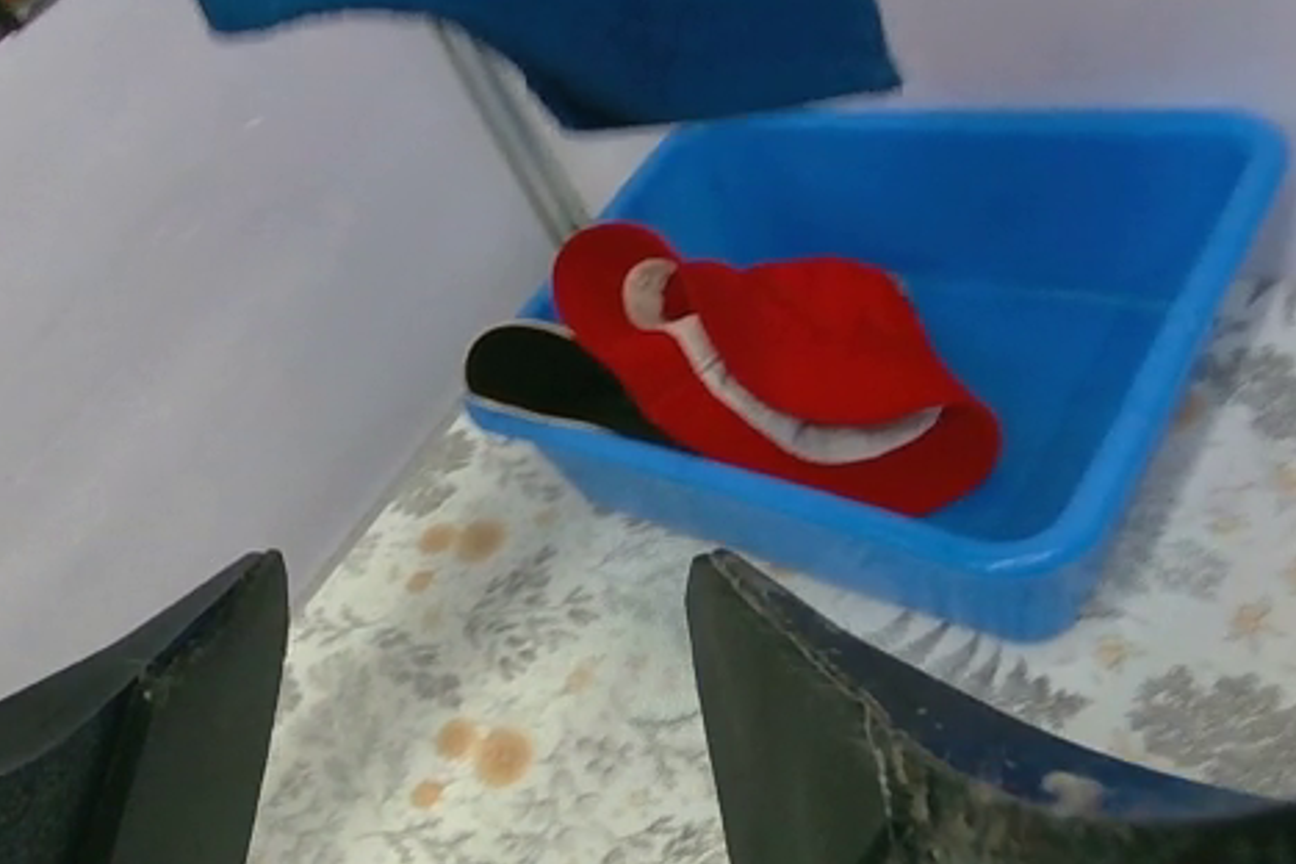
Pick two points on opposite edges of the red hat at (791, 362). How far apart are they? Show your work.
Real size ≈ 27.2 cm
Opposite edges: (555, 295), (994, 420)
Size in the image = sqrt((994 - 555)^2 + (420 - 295)^2) = 456 px
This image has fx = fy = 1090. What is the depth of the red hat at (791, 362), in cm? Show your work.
Depth = focal length * real size / size in the image = 1090 * 27.2 / 456 = 65.0 cm
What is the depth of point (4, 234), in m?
0.706
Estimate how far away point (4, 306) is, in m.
0.715
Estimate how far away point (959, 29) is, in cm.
62.9
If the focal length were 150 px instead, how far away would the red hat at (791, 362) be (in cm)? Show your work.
Depth = focal length * real size / size in the image = 150 * 27.2 / 456 = 8.9 cm
